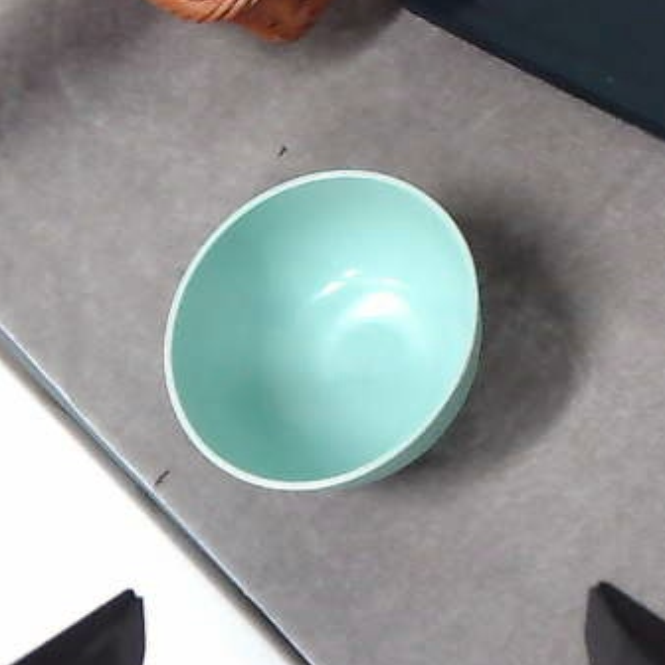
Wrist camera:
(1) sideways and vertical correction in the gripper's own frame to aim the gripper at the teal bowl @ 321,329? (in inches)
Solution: left by 0.7, down by 1.3
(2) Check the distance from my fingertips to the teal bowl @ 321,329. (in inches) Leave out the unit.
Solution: 10.0
